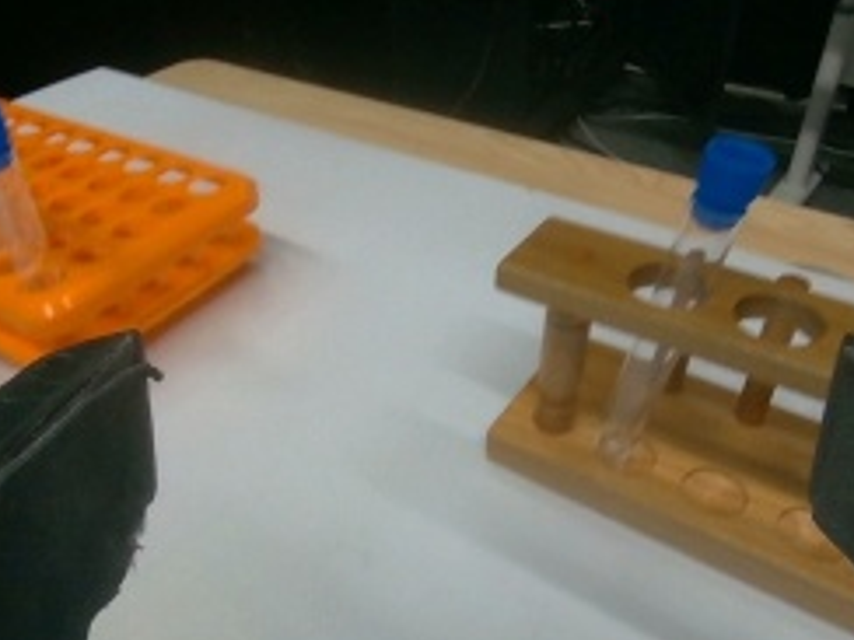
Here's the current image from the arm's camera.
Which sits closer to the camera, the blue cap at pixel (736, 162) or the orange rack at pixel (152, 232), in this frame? It looks like the blue cap is nearer.
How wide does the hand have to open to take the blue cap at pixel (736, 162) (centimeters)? About 1.4 cm across.
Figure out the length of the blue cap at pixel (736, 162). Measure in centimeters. I'd put the blue cap at pixel (736, 162) at 2.3 cm.
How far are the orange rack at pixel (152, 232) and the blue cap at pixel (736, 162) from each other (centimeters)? Looks like 23.0 cm.
